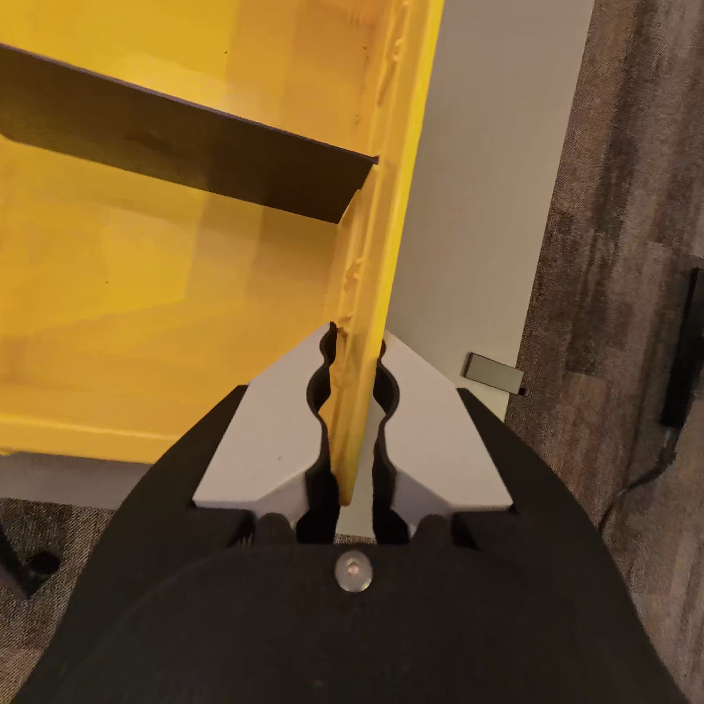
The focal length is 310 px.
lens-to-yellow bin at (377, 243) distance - 5 in
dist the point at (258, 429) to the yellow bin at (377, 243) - 3 in
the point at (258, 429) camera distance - 3 in
